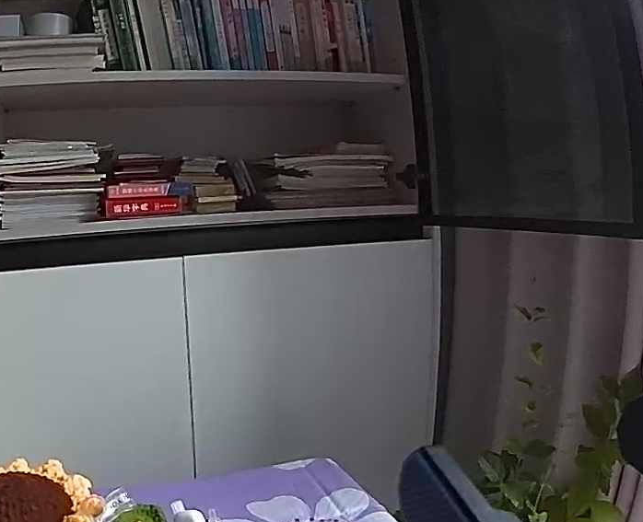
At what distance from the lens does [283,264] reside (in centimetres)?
102.0

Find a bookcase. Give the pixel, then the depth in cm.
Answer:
[168,83], 98.1 cm

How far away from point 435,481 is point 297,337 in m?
0.951

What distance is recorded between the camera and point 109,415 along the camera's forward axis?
0.899 m

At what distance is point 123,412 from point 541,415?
0.761 meters

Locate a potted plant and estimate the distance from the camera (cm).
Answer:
[564, 499], 79.6 cm

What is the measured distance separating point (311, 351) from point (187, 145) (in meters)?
0.546

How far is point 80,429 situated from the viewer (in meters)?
0.878

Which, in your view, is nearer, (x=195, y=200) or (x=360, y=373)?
(x=195, y=200)

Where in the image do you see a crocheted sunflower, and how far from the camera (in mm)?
[15,516], 504 mm

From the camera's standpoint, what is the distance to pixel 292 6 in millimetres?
1153

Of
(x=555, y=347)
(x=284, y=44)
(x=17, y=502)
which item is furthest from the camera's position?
(x=284, y=44)

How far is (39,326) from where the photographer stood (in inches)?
32.87

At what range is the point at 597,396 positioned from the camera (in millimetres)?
848

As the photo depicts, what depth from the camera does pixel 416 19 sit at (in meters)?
1.117

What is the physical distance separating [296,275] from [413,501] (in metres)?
0.926

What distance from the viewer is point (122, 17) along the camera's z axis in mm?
996

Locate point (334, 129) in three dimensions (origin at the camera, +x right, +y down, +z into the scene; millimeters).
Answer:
(42, -326, 1393)

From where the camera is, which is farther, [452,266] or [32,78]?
[452,266]

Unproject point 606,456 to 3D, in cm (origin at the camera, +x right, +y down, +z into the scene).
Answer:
(47.4, 29.1, 78.5)
